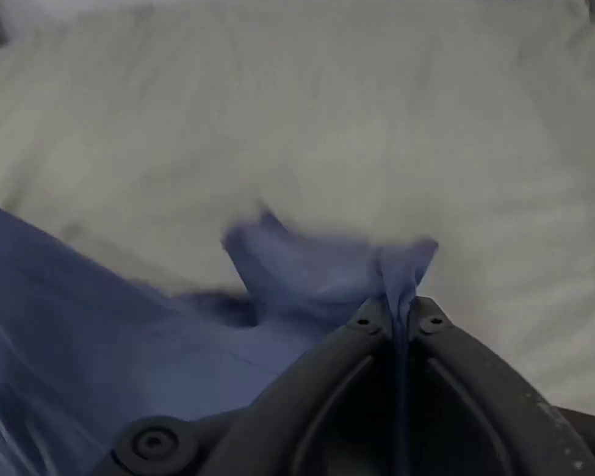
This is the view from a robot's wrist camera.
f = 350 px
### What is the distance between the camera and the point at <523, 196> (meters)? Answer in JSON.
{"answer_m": 0.280}

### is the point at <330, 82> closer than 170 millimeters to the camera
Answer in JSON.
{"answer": false}

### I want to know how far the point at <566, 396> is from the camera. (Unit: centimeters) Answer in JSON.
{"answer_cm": 19.0}

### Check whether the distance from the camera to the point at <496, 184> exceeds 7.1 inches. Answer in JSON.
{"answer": true}

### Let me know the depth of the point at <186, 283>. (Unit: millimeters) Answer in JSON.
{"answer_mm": 305}

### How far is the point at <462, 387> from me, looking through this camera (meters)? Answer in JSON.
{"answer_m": 0.065}

